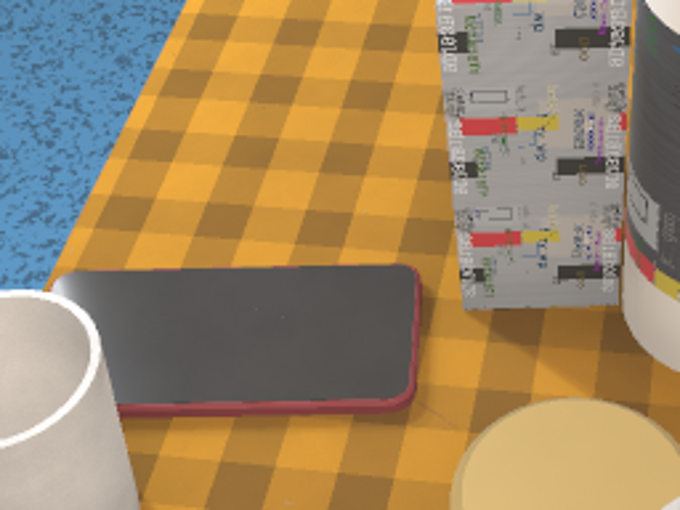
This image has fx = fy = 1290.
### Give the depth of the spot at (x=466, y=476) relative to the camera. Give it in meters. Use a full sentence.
The estimated depth of the spot at (x=466, y=476) from the camera is 0.43 m.

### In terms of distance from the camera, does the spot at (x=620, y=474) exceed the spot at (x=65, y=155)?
no

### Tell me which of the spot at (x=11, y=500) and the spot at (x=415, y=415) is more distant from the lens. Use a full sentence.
Of the two, the spot at (x=11, y=500) and the spot at (x=415, y=415), the farther is the spot at (x=415, y=415).

